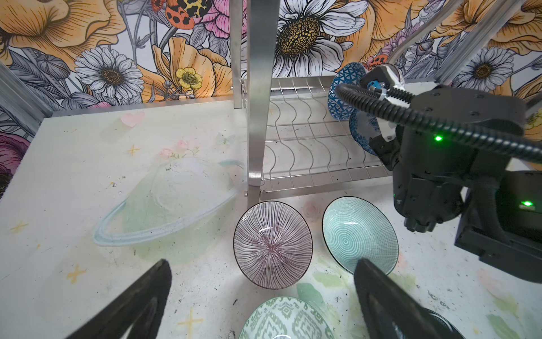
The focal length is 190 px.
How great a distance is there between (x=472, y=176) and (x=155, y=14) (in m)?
0.527

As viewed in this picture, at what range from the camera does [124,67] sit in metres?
0.436

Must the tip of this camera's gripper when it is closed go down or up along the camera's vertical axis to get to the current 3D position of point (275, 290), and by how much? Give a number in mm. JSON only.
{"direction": "down", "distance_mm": 131}

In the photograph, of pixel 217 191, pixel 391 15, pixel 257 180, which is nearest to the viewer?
pixel 257 180

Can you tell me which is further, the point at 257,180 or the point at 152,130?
the point at 152,130

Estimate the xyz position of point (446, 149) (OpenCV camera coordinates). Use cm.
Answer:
(15.2, -1.1, 15.8)

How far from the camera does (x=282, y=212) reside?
1.016 ft

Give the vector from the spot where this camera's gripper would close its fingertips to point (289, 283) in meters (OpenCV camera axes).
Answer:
(0.035, 0.097, 0.156)

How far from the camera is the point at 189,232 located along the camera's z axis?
1.068ft

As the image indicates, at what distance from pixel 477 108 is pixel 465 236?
0.104 metres

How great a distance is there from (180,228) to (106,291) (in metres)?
0.120

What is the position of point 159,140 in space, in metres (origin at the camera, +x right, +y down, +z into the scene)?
(-0.234, -0.047, 0.424)

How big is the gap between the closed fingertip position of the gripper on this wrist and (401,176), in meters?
0.181

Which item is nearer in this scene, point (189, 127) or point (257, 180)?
point (257, 180)

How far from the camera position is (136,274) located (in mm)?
288

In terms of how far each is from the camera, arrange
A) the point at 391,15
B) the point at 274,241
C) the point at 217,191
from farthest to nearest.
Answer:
1. the point at 391,15
2. the point at 217,191
3. the point at 274,241

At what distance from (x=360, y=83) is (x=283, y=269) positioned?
278mm

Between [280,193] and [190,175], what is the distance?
19.0 centimetres

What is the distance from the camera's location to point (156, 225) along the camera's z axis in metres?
0.328

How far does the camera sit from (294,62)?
1.708ft

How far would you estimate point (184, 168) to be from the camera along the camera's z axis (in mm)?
391

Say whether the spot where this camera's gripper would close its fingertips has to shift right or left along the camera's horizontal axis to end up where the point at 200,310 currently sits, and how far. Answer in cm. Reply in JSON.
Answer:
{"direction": "left", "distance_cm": 9.0}

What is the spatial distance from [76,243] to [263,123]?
1.167ft

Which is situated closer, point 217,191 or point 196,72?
point 217,191

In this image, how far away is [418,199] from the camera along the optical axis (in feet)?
0.638

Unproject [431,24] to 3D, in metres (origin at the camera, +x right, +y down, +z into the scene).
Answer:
(0.324, -0.250, 0.367)

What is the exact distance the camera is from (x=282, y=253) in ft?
1.010
